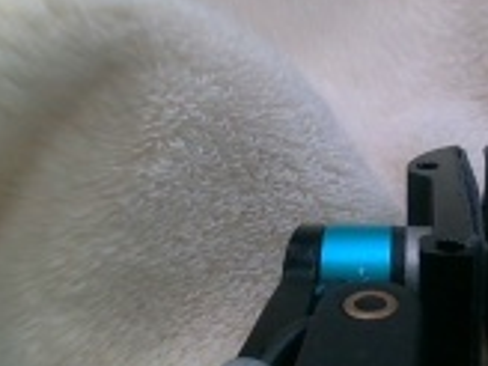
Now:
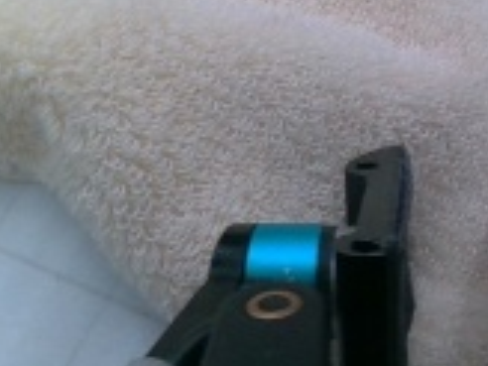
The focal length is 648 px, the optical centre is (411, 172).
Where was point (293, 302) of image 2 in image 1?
on the gripper
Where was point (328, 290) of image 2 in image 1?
on the gripper
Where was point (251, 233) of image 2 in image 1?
on the gripper
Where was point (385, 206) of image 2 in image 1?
on the gripper
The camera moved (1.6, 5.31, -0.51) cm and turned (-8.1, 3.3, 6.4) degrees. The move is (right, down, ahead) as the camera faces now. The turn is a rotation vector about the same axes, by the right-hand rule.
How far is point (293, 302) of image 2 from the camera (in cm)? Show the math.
In image 1: it moves with the camera, so can't triangulate
Depth: about 7.1 cm
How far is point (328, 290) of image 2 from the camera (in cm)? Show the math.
In image 1: it moves with the camera, so can't triangulate
Depth: about 8.0 cm
